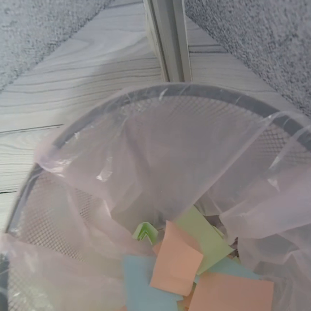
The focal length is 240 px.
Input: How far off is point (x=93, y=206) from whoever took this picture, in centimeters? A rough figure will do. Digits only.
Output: 23
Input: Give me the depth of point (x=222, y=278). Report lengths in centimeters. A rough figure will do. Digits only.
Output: 27
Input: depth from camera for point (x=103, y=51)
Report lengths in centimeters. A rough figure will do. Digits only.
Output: 32
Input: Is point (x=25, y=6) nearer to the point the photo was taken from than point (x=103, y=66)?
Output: yes
